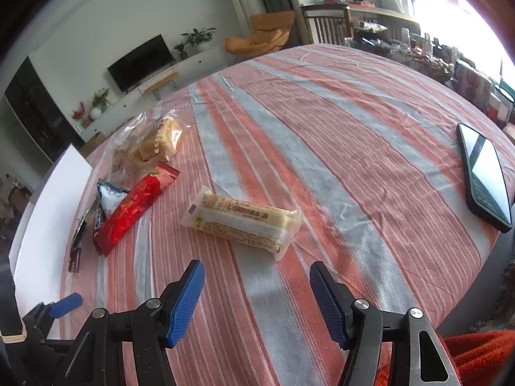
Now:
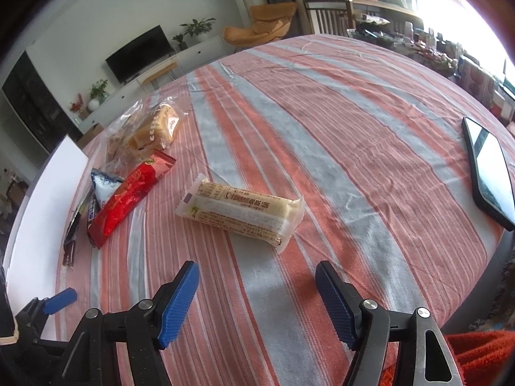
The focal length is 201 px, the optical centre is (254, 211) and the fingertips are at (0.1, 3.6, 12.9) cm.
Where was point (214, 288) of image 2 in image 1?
[217, 293]
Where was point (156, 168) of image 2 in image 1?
[161, 180]
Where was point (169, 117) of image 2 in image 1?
[173, 130]
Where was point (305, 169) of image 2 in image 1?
[303, 181]
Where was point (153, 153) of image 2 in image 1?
[158, 165]
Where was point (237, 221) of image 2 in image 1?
[239, 231]
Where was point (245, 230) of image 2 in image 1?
[247, 239]
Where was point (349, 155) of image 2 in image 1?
[344, 167]
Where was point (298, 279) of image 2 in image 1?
[296, 284]
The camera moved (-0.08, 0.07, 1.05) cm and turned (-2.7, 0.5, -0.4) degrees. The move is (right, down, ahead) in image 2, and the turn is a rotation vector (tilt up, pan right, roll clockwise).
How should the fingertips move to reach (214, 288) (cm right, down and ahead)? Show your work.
Match in image 1: (217, 293)
Lens distortion: small
Corrected for the turn = (217, 293) rotated by (2.7, -0.5, 0.4) degrees = (215, 282)
Parallax in y = 282 - 288 = -6 px, too small to triangulate
Depth: about 13.0 cm
Right of the camera: about -2.8 cm
Down from the camera: about 5.4 cm
From the fingertips = (right, down, depth) - fingertips = (-2.8, 5.4, 13.0) - (0.1, 3.6, 12.9) = (-2.9, 1.8, 0.1) cm
Is that point where the fingertips would close? maybe
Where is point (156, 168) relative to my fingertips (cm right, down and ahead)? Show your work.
Match in image 1: (161, 180)
Lens distortion: too large to triangulate
Depth: about 19.7 cm
Right of the camera: about -10.7 cm
Down from the camera: about -4.7 cm
From the fingertips = (right, down, depth) - fingertips = (-10.7, -4.7, 19.7) - (0.1, 3.6, 12.9) = (-10.8, -8.3, 6.8) cm
Is that point where the fingertips would close? no
